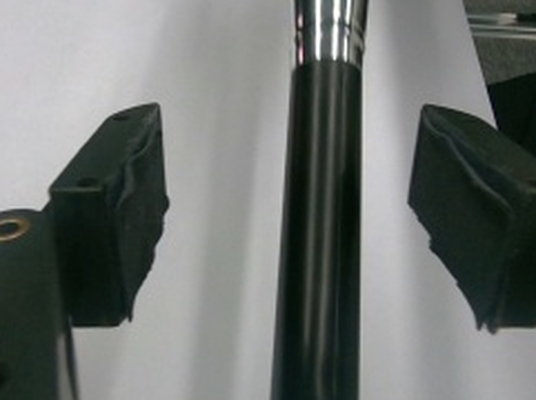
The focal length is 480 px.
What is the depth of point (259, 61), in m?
0.271
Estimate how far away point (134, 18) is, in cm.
29.9
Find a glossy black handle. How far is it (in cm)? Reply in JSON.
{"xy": [316, 363], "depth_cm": 8.6}
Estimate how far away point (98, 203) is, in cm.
7.3
